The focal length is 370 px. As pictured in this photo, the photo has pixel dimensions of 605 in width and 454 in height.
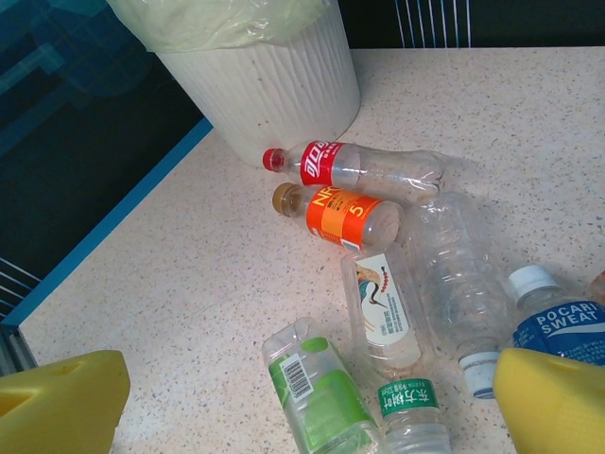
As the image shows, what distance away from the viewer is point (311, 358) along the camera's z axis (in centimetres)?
28.2

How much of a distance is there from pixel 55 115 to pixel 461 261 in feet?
2.05

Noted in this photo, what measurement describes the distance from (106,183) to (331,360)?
568 mm

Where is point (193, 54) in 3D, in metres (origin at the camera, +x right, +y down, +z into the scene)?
(-0.120, -0.192, 0.400)

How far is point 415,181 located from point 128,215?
488mm

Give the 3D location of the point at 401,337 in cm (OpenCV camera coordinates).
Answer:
(7.0, 7.6, 26.4)

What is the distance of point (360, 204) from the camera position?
0.35 metres

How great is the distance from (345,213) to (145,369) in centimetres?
28.1

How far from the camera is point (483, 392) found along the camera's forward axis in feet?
0.79

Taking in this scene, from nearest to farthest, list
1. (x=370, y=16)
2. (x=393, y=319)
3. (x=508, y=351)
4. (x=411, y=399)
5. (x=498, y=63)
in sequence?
1. (x=508, y=351)
2. (x=411, y=399)
3. (x=393, y=319)
4. (x=498, y=63)
5. (x=370, y=16)

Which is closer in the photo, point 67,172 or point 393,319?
point 393,319

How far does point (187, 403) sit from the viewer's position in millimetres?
363

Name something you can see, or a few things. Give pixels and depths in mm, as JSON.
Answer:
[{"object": "blue-labelled bottle", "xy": [560, 329], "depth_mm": 224}]

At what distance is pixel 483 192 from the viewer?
379 millimetres

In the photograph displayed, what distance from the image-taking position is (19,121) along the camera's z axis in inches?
21.54

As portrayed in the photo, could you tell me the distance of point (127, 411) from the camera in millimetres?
385

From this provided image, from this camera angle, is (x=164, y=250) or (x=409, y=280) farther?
(x=164, y=250)

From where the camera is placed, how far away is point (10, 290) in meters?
0.60
